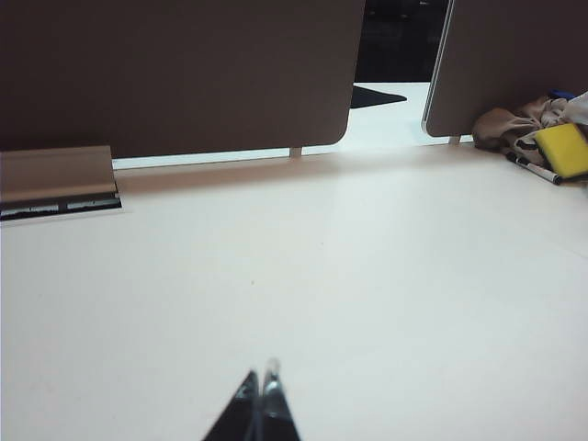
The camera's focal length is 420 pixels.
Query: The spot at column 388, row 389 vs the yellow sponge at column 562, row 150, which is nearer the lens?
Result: The spot at column 388, row 389.
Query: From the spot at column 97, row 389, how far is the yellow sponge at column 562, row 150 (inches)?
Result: Approx. 33.0in.
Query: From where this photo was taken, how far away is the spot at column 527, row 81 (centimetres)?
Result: Approx. 90.9cm.
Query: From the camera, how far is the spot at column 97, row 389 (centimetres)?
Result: Approx. 30.0cm.
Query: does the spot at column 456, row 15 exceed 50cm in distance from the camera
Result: Yes.
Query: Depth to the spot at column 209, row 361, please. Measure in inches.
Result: Approx. 13.1in.
